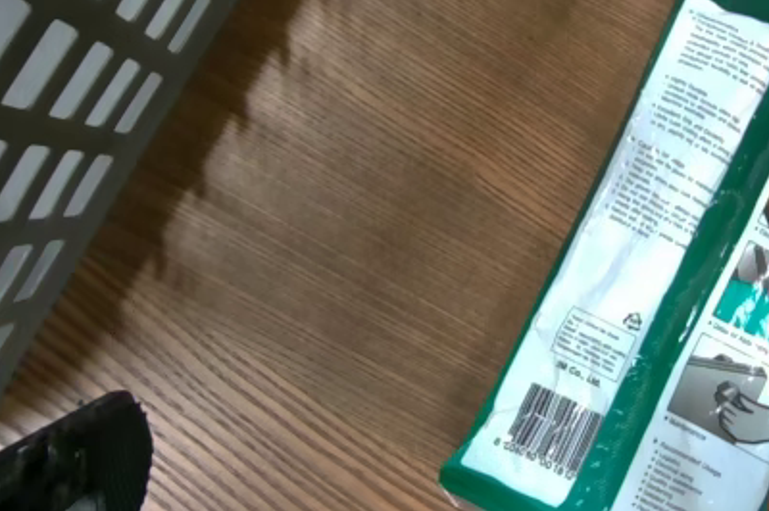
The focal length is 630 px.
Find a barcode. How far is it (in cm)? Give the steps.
Pixel: (554, 427)
Edges: (517, 415), (589, 448)
Span in pixels = √((589 - 517)² + (448 - 415)²) = 79 px
True span ≈ 3.5 cm
Depth = focal length · true span / span in pixels = 630 · 3.5 / 79 = 27.9 cm
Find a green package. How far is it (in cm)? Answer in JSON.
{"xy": [618, 454], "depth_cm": 27.0}
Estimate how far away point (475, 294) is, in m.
0.286
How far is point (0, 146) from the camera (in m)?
0.167
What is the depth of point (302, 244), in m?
0.285
